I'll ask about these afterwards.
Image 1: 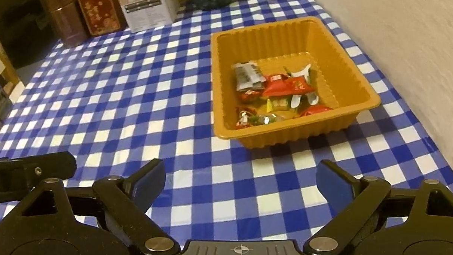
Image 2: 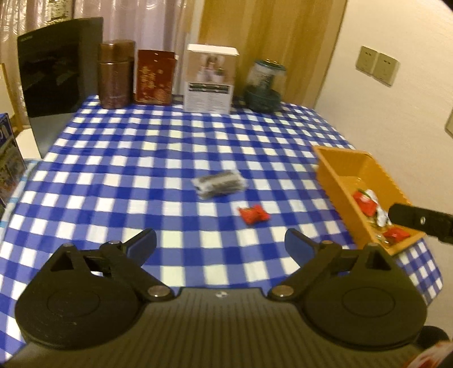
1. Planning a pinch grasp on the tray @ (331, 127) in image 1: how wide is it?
About 8.6 inches
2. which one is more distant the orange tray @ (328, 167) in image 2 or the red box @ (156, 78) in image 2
The red box
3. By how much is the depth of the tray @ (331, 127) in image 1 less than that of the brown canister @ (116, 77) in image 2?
4.5 inches
